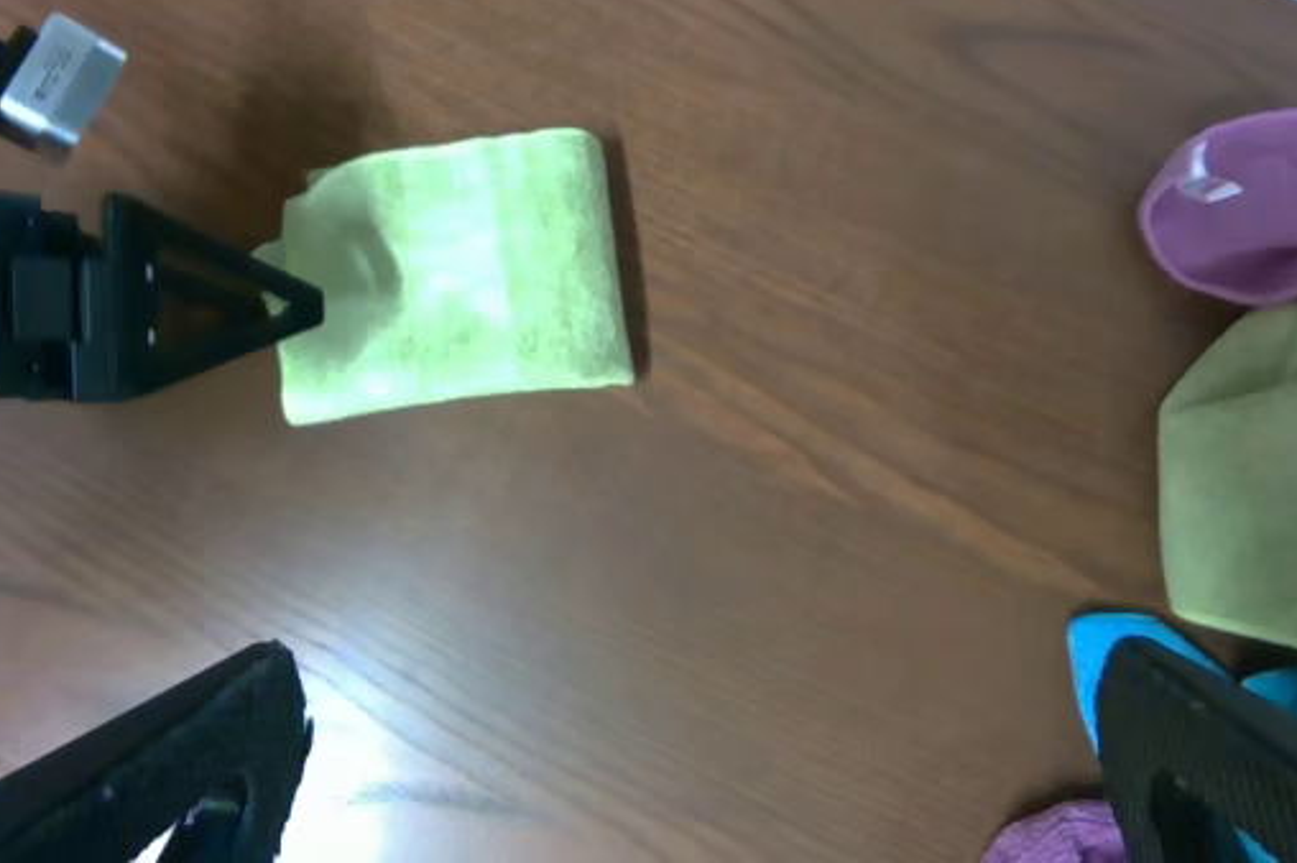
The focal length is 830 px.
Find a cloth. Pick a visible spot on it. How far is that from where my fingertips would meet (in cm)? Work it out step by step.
Where the fingertips would meet: pixel (685, 703), depth: about 9.5 cm
Cloth: pixel (448, 238), depth: about 36.3 cm
Forward = object depth - fingertip depth = 36.3 - 9.5 = 26.8 cm
Right of the fingertips: about -10.4 cm
Down from the fingertips: about -10.5 cm
Straight-line distance = sqrt(forward^2 + right^2 + down^2) = sqrt(26.8^2 + (-10.4)^2 + (-10.5)^2) = 30.6 cm
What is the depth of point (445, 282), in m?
0.36
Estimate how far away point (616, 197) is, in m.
0.41
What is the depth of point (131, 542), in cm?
36.7
